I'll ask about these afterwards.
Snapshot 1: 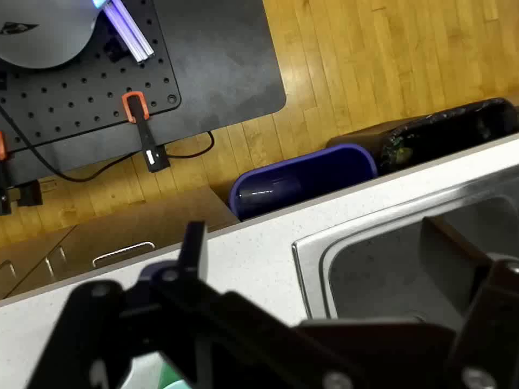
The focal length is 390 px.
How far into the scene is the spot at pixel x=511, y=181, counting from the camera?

673 mm.

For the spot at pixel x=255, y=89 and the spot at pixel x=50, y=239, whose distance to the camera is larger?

The spot at pixel x=50, y=239.

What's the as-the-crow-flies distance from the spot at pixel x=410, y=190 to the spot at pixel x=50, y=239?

1007 mm.

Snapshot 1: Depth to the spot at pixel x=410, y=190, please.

632 mm.

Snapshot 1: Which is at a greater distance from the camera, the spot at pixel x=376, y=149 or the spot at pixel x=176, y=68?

The spot at pixel x=376, y=149.

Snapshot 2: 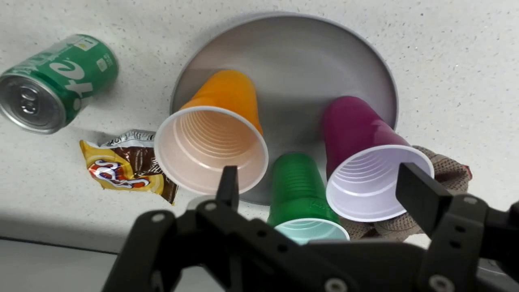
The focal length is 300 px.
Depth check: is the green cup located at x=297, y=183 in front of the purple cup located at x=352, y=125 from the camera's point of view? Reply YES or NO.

NO.

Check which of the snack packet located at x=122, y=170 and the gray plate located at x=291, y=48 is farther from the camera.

The snack packet.

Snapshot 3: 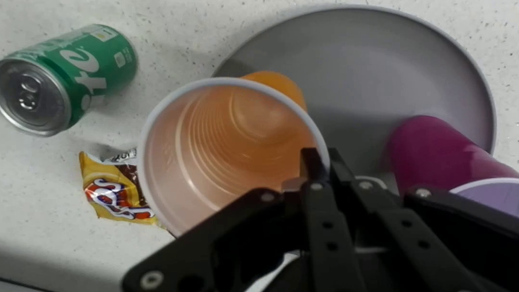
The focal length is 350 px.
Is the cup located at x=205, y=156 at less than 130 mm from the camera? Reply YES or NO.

NO.

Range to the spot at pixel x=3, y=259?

476 mm.

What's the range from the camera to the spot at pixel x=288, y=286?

85 mm.

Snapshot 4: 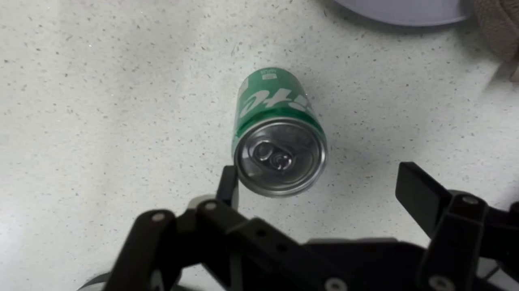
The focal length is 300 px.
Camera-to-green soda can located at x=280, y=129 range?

158 mm.

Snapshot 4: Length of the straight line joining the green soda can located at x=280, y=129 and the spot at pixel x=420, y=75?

171 mm.

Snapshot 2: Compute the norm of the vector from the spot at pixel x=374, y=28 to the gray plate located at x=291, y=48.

84 mm.

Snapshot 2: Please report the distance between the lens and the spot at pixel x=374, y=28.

295 mm.

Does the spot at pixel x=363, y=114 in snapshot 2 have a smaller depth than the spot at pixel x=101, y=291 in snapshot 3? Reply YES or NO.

YES.

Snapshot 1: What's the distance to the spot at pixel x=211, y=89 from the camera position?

538 mm.

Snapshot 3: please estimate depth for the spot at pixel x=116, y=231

425 mm.

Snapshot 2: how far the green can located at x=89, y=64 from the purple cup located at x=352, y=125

251 mm.

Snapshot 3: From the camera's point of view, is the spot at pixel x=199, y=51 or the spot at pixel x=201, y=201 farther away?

The spot at pixel x=199, y=51.

